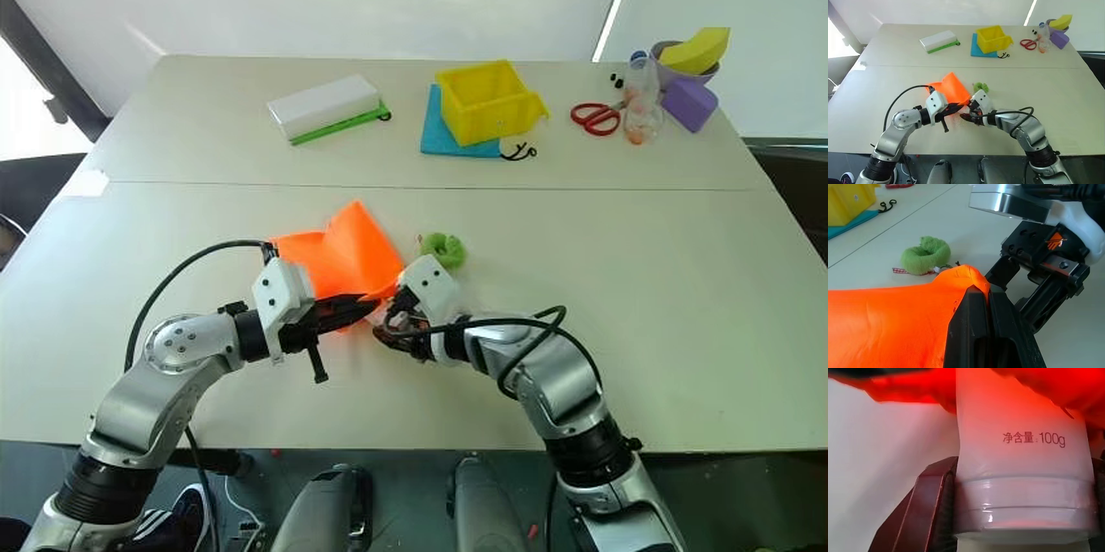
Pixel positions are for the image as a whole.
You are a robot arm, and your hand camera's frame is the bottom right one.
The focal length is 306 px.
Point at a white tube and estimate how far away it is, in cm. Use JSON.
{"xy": [1016, 467], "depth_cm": 7.5}
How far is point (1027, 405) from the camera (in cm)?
8.1
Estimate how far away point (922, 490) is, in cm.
7.5
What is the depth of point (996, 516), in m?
0.071
